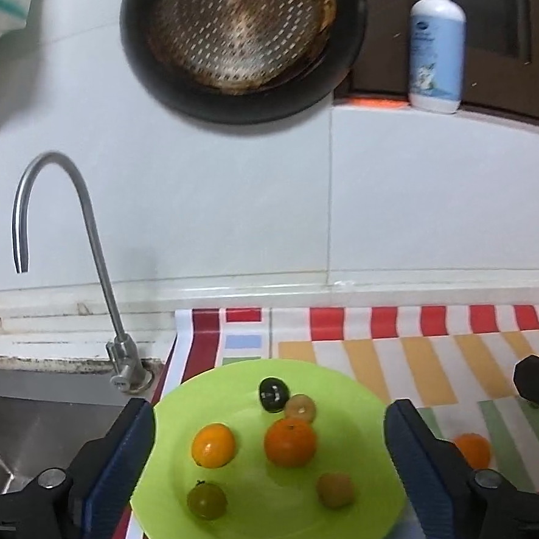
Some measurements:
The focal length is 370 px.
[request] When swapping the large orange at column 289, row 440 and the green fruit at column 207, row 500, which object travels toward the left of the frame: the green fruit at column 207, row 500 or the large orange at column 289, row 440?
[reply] The large orange.
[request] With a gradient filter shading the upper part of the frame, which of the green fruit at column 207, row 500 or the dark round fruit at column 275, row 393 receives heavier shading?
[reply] The dark round fruit.
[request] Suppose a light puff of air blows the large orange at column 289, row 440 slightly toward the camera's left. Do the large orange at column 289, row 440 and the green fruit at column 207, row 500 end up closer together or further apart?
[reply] Closer together.
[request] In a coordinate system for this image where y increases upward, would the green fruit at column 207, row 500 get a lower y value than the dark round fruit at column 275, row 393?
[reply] Yes.
